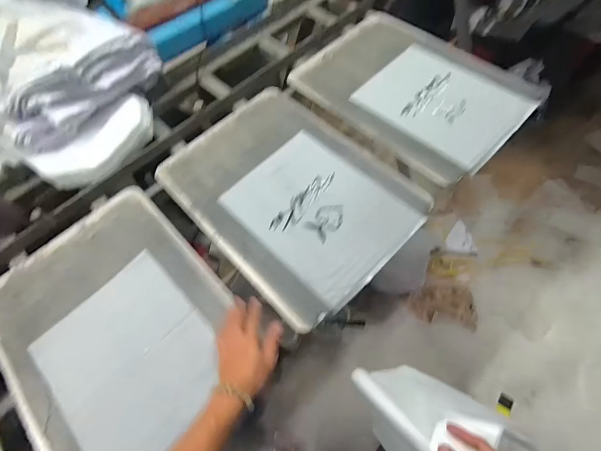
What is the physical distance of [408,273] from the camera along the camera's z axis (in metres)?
1.36

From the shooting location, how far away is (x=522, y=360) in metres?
1.21

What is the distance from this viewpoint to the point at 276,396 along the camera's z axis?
47.99 inches

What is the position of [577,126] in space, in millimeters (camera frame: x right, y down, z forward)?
(1488, -531, 1768)

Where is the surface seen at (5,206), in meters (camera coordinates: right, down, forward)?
(-0.697, -0.044, 0.775)

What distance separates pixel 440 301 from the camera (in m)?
1.35

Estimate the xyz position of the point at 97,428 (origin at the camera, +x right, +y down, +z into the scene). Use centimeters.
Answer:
(-37.7, 37.6, 61.0)

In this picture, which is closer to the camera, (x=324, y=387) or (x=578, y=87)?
(x=324, y=387)

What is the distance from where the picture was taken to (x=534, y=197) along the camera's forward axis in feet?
4.89

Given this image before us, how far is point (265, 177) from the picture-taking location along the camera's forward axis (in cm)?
76.9

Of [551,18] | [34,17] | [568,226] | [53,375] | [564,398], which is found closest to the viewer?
[53,375]

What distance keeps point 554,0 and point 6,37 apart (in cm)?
229.1

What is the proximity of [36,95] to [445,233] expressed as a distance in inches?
58.12

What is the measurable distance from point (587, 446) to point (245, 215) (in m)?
1.36

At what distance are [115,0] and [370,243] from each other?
1153 mm

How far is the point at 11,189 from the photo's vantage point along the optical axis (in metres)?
0.83

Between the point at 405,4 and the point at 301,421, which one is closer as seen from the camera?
the point at 301,421

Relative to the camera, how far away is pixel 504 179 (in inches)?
61.51

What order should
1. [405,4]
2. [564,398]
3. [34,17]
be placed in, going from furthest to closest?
[405,4], [564,398], [34,17]

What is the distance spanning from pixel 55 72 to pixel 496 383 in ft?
5.31

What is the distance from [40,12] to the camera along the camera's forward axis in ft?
2.44

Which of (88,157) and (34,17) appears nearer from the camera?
(34,17)

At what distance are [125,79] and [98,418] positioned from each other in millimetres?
753
